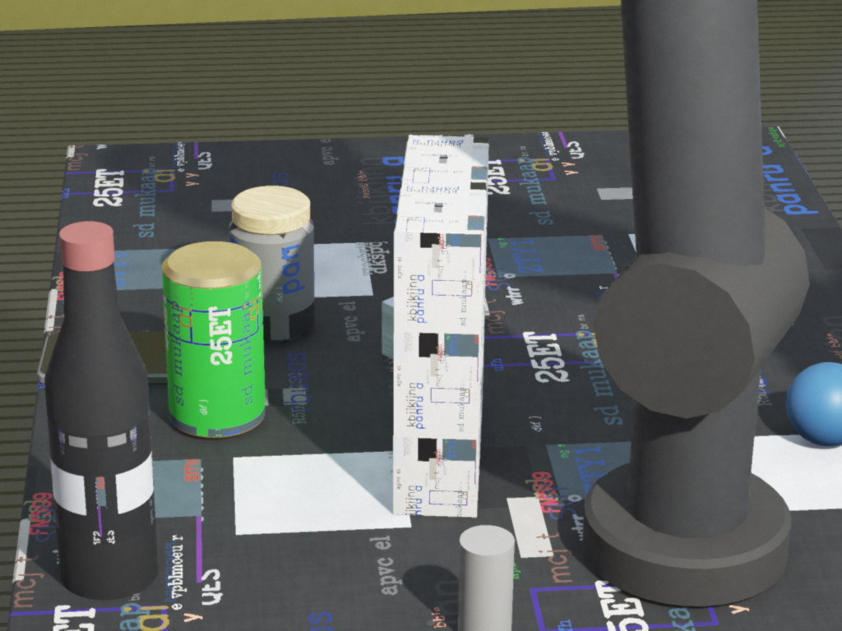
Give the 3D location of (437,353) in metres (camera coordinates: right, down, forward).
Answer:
(0.010, 0.024, 1.347)

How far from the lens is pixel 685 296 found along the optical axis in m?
1.229

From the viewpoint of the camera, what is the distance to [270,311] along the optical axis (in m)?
1.590

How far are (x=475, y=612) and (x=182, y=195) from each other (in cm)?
67.6

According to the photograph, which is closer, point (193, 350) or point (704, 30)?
point (704, 30)

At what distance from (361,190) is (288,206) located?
0.938ft

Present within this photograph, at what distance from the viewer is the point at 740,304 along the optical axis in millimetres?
1221

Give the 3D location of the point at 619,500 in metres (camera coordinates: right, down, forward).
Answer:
(0.123, 0.115, 1.356)

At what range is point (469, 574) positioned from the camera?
49.58 inches

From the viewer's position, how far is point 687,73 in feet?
3.905

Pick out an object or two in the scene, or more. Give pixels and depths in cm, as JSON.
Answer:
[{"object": "cylinder", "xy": [486, 579], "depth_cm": 125.7}, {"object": "bottle", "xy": [99, 430], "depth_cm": 126.2}]

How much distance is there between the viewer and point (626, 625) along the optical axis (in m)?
1.298

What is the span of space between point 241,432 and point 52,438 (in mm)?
225

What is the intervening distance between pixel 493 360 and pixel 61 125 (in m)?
2.572

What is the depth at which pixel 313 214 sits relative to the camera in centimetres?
181.2

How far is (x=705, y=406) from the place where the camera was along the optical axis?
1.253m

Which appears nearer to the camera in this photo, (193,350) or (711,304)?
(711,304)
